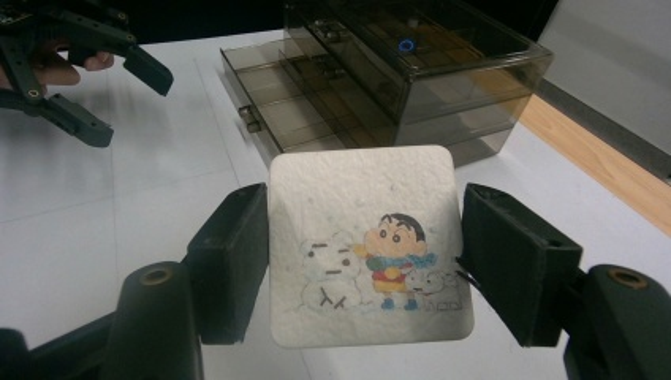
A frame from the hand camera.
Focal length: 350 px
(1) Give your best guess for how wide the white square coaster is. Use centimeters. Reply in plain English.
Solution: Probably around 4.7 cm.
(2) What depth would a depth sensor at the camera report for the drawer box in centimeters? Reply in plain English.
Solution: About 22.7 cm.
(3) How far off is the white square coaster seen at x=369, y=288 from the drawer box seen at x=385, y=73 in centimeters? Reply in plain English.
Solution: Roughly 17.8 cm.
